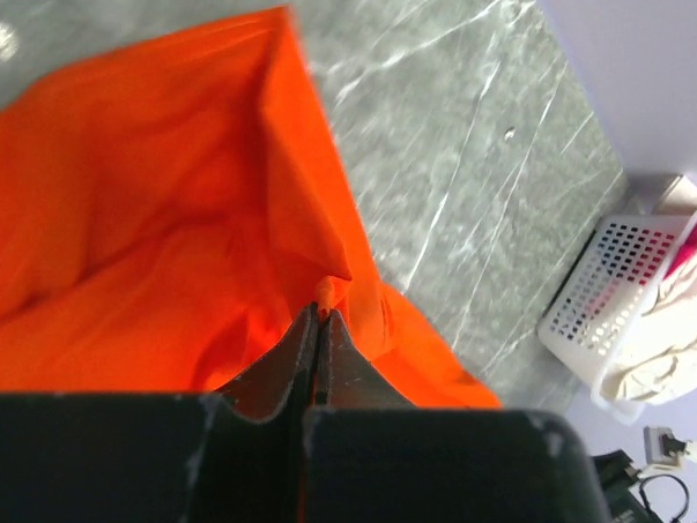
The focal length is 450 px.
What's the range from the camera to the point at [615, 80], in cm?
41.9
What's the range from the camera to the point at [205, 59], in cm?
21.8
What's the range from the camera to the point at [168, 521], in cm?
2.9
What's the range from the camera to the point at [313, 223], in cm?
23.1
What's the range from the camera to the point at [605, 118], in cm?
49.5
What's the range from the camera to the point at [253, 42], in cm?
22.8
